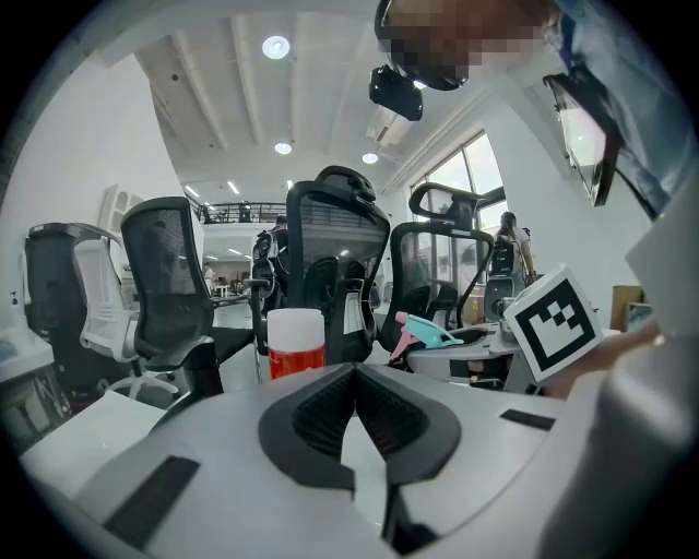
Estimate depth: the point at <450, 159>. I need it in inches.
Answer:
Looks like 139.6 in.
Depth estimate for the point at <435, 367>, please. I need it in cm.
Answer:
It's roughly 15.6 cm from the lens.
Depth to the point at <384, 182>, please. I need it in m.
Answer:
Depth: 5.289 m.
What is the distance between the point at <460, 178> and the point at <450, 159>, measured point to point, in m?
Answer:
Around 0.734 m, point to point.
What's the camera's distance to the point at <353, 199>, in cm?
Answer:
Around 56.0 cm.
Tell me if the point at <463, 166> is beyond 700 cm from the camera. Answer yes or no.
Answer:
No
